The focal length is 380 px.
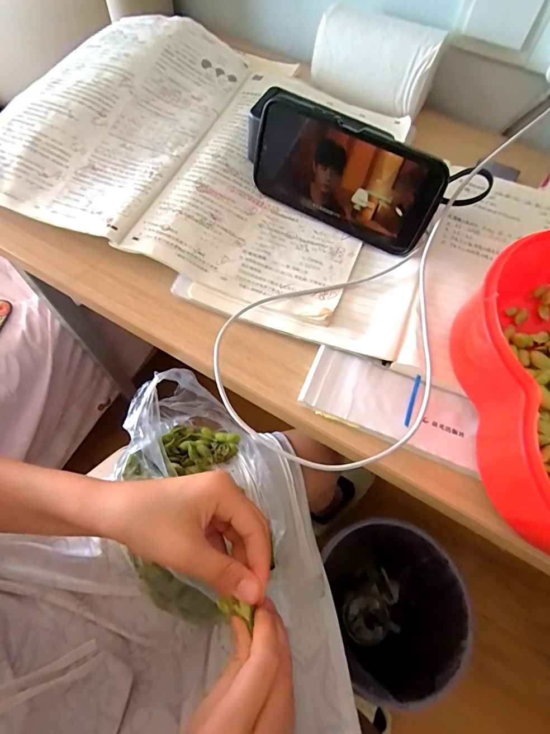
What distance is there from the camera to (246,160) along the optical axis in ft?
1.252

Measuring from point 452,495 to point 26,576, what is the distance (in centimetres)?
41.1

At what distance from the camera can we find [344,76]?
422 millimetres

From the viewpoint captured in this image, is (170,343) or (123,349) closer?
(170,343)

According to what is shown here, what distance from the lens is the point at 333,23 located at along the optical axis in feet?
1.325

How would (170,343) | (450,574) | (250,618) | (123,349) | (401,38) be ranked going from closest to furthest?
(250,618), (170,343), (401,38), (450,574), (123,349)

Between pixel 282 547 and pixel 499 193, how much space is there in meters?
0.468

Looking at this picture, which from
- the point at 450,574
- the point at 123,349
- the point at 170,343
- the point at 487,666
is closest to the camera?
the point at 170,343

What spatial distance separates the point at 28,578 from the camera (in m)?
0.381

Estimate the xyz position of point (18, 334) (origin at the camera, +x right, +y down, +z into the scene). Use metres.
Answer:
(-0.408, -0.052, 0.603)

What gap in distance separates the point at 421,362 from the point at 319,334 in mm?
82

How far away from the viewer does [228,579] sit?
243 millimetres

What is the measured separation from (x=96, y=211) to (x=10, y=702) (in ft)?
1.257

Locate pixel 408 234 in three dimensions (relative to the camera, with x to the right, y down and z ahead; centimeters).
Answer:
(11.5, -11.5, 32.7)

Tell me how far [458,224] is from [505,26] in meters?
0.226

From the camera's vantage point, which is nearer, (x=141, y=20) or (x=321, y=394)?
(x=321, y=394)

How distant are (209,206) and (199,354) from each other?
5.73 inches

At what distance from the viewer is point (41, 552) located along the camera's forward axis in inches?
15.92

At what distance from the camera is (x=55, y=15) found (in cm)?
57.1

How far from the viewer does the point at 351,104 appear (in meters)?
0.435

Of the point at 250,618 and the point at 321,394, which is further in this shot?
the point at 321,394

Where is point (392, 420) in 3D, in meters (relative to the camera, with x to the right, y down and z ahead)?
(0.088, 0.040, 0.284)

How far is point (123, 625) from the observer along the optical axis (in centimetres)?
42.0
